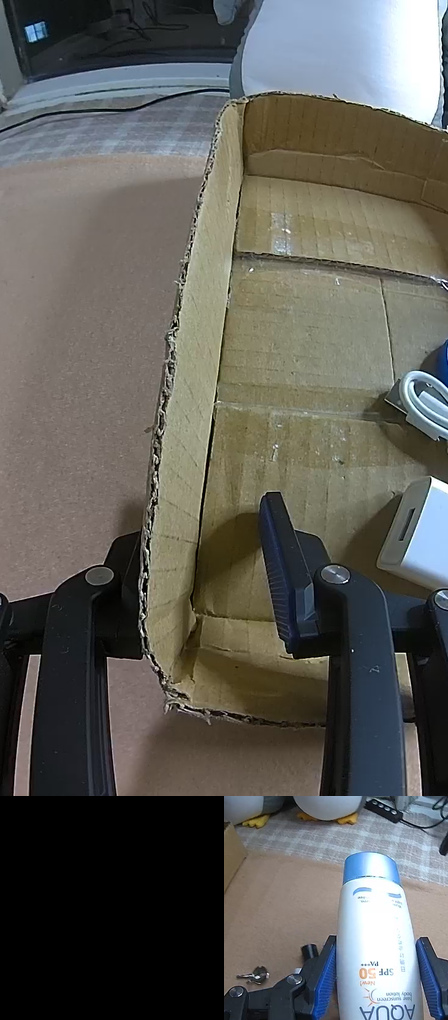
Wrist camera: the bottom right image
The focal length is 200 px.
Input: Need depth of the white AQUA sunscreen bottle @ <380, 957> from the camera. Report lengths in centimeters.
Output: About 9.5 cm.
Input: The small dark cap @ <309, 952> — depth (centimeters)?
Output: Approximately 19.6 cm.
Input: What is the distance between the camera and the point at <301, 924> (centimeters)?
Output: Around 22.9 cm.
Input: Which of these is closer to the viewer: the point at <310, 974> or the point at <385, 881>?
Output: The nearer one is the point at <310, 974>.
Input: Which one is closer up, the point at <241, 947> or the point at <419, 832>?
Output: I'd say the point at <241, 947>.
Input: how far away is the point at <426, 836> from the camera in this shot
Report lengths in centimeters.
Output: About 27.3 cm from the camera.
